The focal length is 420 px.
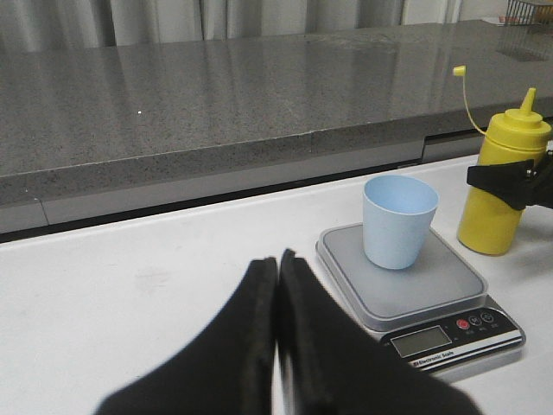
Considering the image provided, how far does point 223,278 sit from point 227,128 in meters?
0.237

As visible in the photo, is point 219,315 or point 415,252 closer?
point 219,315

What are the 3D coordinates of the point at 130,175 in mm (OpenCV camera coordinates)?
(-195, -18, 563)

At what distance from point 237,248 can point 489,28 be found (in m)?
1.084

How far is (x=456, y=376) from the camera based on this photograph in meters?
0.387

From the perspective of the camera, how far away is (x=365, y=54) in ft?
3.256

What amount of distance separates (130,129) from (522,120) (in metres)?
0.509

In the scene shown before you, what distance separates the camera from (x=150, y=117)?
2.192ft

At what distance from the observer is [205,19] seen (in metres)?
1.102

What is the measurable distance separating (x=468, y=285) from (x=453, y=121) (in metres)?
0.347

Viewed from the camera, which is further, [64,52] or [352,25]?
[352,25]

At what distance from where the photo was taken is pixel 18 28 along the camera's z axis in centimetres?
98.8

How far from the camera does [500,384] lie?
0.386 m

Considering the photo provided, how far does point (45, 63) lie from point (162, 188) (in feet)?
1.771

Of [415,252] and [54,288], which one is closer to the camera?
[415,252]

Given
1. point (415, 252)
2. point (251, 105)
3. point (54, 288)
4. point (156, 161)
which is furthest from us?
point (251, 105)

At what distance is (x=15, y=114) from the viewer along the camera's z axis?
67.5 cm

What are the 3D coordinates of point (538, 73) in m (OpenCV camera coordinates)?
(0.526, -0.232, 0.859)

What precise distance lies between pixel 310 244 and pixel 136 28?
0.800 metres

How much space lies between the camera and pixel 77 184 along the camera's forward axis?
0.547 meters

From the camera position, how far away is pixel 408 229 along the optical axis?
0.415 metres

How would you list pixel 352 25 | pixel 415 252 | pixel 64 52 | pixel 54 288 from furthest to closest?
pixel 352 25 → pixel 64 52 → pixel 54 288 → pixel 415 252

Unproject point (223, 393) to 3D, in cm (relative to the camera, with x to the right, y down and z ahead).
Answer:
(-0.8, 2.9, 6.0)
